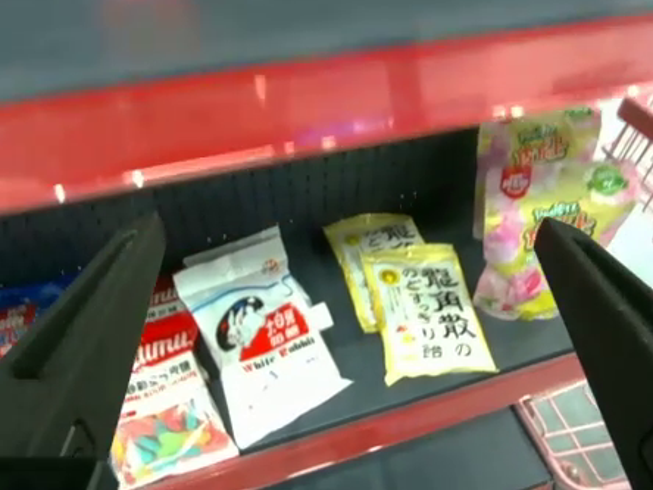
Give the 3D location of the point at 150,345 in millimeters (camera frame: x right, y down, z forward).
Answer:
(-193, 110, 520)

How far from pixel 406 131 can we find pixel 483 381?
41.3 cm

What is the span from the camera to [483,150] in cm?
63.9

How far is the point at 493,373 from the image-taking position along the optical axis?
0.562m

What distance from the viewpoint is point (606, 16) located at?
0.798 feet

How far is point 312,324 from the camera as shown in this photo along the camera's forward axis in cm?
55.7

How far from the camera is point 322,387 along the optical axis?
1.739ft

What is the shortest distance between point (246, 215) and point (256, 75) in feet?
1.485

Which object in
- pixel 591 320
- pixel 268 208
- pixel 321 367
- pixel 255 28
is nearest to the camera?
pixel 591 320

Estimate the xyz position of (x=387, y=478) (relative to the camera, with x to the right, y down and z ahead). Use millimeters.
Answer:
(108, 420, 855)

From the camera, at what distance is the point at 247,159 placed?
0.697 ft

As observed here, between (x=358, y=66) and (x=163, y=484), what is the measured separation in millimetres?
444

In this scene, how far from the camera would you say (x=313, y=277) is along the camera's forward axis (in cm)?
65.2

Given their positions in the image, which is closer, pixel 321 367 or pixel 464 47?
pixel 464 47

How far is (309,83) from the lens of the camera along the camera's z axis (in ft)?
0.692

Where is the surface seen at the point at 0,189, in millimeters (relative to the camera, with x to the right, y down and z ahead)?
(-131, -22, 190)

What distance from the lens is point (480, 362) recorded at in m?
0.557

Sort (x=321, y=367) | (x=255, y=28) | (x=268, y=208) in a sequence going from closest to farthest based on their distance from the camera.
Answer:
(x=255, y=28), (x=321, y=367), (x=268, y=208)

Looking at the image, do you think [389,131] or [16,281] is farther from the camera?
[16,281]

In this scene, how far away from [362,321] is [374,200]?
0.638 ft

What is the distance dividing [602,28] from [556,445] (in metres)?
0.857

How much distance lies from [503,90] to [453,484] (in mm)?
807
